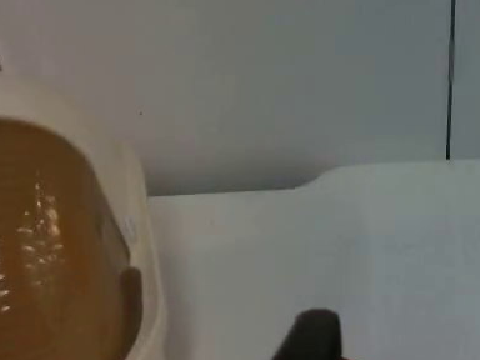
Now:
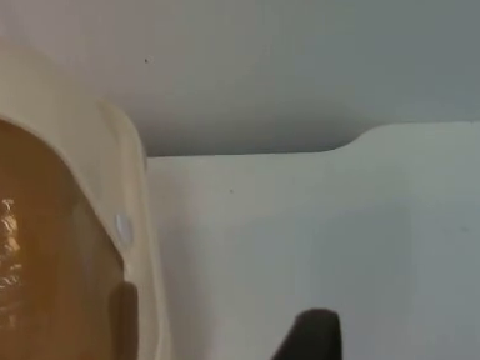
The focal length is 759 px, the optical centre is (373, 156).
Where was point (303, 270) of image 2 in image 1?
[272, 282]
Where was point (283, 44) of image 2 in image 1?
[254, 97]
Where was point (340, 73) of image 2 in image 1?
[302, 121]
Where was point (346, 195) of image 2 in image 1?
[309, 222]
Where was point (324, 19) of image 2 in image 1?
[288, 76]
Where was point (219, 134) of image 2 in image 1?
[200, 177]
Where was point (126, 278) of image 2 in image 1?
[132, 264]
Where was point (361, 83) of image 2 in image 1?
[320, 129]
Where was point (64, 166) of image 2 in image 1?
[90, 173]
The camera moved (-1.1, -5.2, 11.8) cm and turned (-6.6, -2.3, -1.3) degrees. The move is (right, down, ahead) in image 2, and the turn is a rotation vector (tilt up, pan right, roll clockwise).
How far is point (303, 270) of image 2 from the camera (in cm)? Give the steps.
In image 1: (272, 282)
Lens distortion: small
With the camera's turn undone = (272, 282) rotated by (6.6, 2.3, 1.3) degrees = (302, 191)
Disparity in y = 191 - 270 = -79 px
Pixels from centre = 191 - 156 = 35 px
Depth = (focal length · move down - pixels from centre · move ahead) / disparity = (759 · (-5.2) - 35 · 11.8) / (-79) = (-3946.8 - 413) / (-79) = -4359.8 / (-79) = 55.2 cm
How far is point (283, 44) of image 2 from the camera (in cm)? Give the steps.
In image 1: (254, 97)
Lens distortion: small
With the camera's turn undone = (254, 97) rotated by (6.6, 2.3, 1.3) degrees = (286, 6)
Disparity in y = 6 - 44 = -38 px
Pixels from centre = 6 - 156 = -150 px
Depth = (focal length · move down - pixels from centre · move ahead) / disparity = (759 · (-5.2) - (-150) · 11.8) / (-38) = (-3946.8 - (-1770)) / (-38) = -2176.8 / (-38) = 57.3 cm
